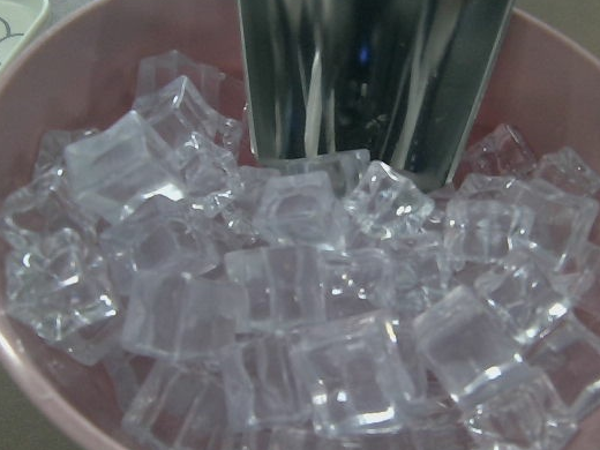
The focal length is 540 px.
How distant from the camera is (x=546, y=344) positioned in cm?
16.2

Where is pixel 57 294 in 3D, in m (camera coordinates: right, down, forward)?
(-0.062, 0.018, 0.138)

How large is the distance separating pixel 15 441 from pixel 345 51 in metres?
0.180

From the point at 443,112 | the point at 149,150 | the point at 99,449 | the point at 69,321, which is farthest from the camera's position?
the point at 443,112

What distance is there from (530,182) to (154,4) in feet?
0.487

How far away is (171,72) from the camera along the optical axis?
201 mm

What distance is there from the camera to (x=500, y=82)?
0.209m

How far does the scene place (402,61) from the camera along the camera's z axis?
0.199 metres

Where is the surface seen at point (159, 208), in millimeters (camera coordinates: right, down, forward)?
(-44, -5, 170)

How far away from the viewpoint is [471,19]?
18.3 cm

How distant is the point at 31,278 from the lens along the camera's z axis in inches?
5.35

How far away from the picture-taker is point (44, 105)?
0.167 metres

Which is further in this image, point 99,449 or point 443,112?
point 443,112

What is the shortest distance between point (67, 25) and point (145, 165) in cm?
5.0

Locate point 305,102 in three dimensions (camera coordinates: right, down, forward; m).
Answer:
(0.002, -0.047, 0.205)

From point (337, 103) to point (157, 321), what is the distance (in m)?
0.107

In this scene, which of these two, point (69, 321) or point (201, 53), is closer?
point (69, 321)

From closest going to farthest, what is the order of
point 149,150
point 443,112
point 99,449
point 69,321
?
1. point 99,449
2. point 69,321
3. point 149,150
4. point 443,112

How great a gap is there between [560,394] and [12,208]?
162mm

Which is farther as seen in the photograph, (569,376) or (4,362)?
(569,376)

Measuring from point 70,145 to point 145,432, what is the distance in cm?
9.3

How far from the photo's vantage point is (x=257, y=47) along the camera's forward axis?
7.85 inches

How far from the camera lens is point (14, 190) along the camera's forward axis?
150 millimetres
